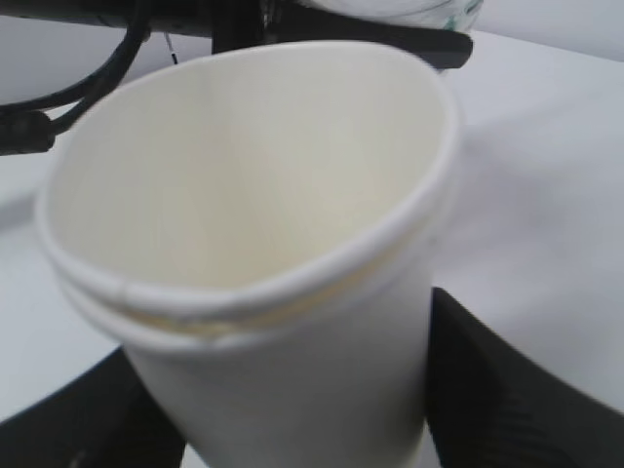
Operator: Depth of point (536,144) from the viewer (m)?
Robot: Depth: 0.322 metres.
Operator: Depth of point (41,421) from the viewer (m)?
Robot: Depth: 0.067 metres.
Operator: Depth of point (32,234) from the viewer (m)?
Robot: Depth: 0.354 metres.
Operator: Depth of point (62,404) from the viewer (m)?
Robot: Depth: 0.072 metres.
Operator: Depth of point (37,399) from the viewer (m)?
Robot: Depth: 0.220 metres.
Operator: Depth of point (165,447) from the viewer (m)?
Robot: Depth: 0.086 metres.
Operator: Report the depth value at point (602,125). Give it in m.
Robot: That's 0.328 metres.
